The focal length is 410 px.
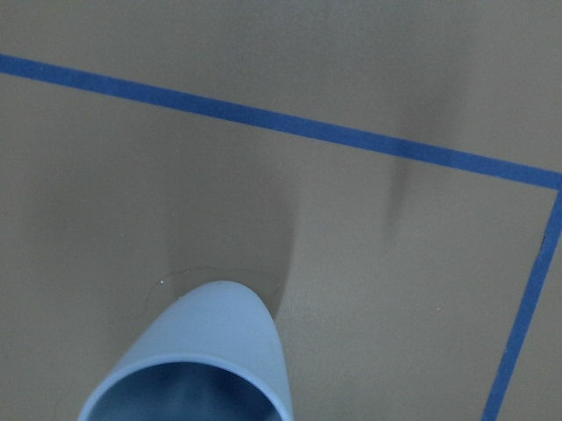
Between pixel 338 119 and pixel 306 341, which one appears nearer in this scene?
pixel 338 119

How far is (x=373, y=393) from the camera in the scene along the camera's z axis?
262 millimetres

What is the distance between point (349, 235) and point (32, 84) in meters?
0.20

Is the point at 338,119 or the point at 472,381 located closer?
the point at 338,119

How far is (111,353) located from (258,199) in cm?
13.6

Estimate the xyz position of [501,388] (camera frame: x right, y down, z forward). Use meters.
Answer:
(0.143, 0.117, 0.262)

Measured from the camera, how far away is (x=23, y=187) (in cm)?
23.5

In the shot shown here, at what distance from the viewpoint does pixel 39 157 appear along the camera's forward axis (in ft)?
0.76

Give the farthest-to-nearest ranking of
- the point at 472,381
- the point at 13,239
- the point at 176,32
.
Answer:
the point at 472,381 > the point at 13,239 > the point at 176,32

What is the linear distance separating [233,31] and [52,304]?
0.20 m

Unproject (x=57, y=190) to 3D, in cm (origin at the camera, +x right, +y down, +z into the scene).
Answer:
(-13.0, -1.1, 23.5)

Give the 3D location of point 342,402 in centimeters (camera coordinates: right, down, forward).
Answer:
(4.0, 12.6, 26.3)

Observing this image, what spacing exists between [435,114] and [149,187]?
16.9 centimetres

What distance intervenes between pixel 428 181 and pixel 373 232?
43mm

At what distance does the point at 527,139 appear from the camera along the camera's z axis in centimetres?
23.2

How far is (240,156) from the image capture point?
0.23 meters

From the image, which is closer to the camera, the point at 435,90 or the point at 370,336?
the point at 435,90

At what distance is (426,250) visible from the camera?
0.801ft

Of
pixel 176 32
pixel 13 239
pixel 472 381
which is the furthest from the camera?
pixel 472 381

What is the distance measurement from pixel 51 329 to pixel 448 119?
27.0 centimetres

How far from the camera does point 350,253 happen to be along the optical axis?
0.24 meters

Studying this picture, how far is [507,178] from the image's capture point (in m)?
0.24

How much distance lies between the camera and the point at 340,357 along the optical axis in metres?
0.26
